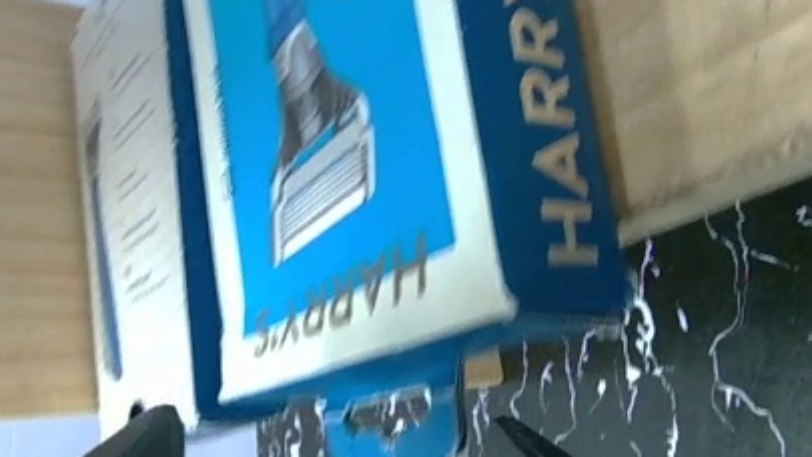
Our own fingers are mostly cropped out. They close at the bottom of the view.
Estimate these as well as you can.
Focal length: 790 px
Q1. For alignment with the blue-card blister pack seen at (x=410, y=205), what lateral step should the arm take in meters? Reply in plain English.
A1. Lining my fingers up with the blue-card blister pack seen at (x=410, y=205) takes a sideways move of 0.017 m right.

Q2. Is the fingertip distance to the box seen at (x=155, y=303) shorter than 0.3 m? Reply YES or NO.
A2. YES

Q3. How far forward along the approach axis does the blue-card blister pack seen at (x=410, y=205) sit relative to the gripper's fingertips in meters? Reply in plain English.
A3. Ignoring sideways offset, the blue-card blister pack seen at (x=410, y=205) is ahead of the fingertips along the approach axis by 0.037 m.

